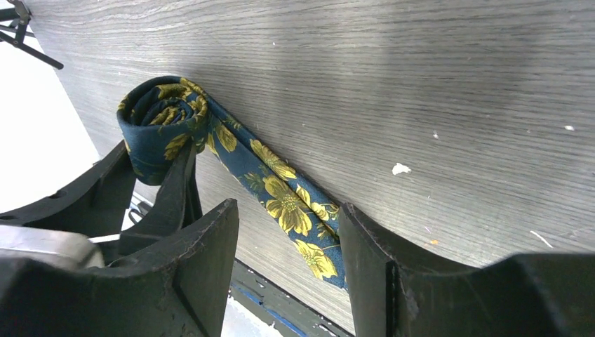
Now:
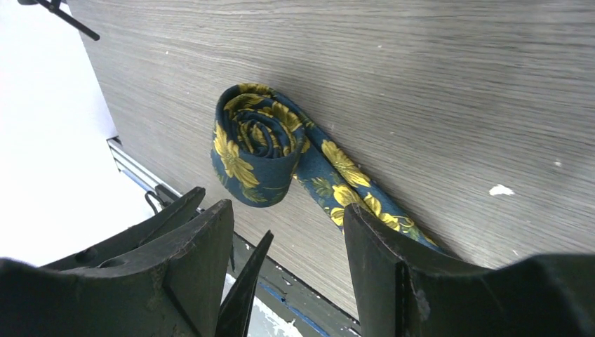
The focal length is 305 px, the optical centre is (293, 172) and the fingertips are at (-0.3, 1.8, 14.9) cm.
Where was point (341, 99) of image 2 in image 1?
[257, 98]
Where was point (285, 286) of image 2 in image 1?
[260, 289]
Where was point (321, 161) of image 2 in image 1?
[250, 158]
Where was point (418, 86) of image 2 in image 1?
[312, 76]
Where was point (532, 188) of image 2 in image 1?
[423, 163]
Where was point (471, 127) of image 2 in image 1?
[362, 110]
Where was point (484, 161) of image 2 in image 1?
[380, 141]
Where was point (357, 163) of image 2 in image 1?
[284, 158]
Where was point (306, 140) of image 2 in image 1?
[233, 137]
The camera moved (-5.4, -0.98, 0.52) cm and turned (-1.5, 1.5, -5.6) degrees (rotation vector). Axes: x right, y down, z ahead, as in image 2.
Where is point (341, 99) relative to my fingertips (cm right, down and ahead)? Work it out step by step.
Match in image 1: (257, 98)
Lens distortion: small
With the camera's turn undone = (257, 98) rotated by (1.5, -1.5, 5.6) degrees = (256, 86)
Parallax in x = 256 − 341 = -85 px
Pixels from centre = 256 − 293 = -37 px
Depth = (focal length × move right − pixels from centre × move ahead) ÷ parallax = (305 × (-5.4) − (-37) × 0.52) ÷ (-85) = (-1647 − (-19.24)) ÷ (-85) = -1627.76 ÷ (-85) = 19.2 cm
Right of the camera = (x − centre x) × depth ÷ focal length = (341 − 293) × 19.2 ÷ 305 = 3.0 cm
Down from the camera = (y − centre y) × depth ÷ focal length = (99 − 172) × 19.2 ÷ 305 = -4.6 cm
Offset = (right, down, depth) − fingertips = (3.0, -4.6, 19.2) − (-0.3, 1.8, 14.9) = (3.3, -6.4, 4.3) cm
If I closed now, would that point be between the fingertips? no
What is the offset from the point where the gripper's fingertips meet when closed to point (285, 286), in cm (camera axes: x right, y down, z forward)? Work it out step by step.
Match in image 1: (260, 289)
Lens distortion: small
With the camera's turn undone = (260, 289) rotated by (1.5, -1.5, 5.6) degrees = (241, 276)
Parallax in x = 241 − 285 = -44 px
Pixels from centre = 241 − 293 = -52 px
Depth = (focal length × move right − pixels from centre × move ahead) ÷ parallax = (305 × (-5.4) − (-52) × 0.52) ÷ (-44) = (-1647 − (-27.04)) ÷ (-44) = -1619.96 ÷ (-44) = 36.8 cm
Right of the camera = (x − centre x) × depth ÷ focal length = (285 − 293) × 36.8 ÷ 305 = -1.0 cm
Down from the camera = (y − centre y) × depth ÷ focal length = (286 − 172) × 36.8 ÷ 305 = 13.8 cm
Offset = (right, down, depth) − fingertips = (-1.0, 13.8, 36.8) − (-0.3, 1.8, 14.9) = (-0.7, 12.0, 21.9) cm
If I closed now, would that point be between the fingertips? no
